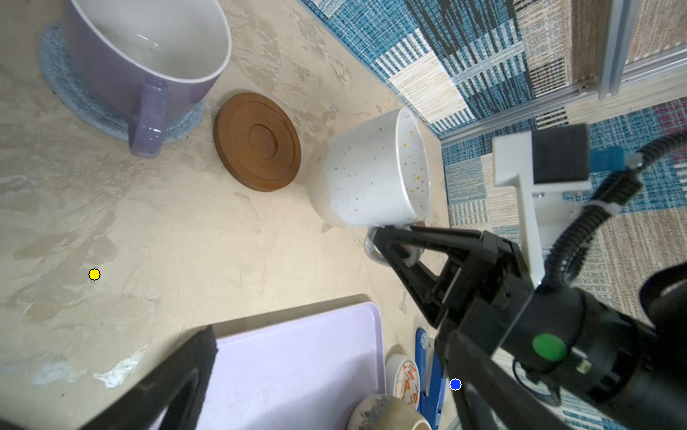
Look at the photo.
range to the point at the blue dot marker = 9 cm
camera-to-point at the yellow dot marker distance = 17 cm
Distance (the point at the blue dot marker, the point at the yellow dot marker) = 23 cm
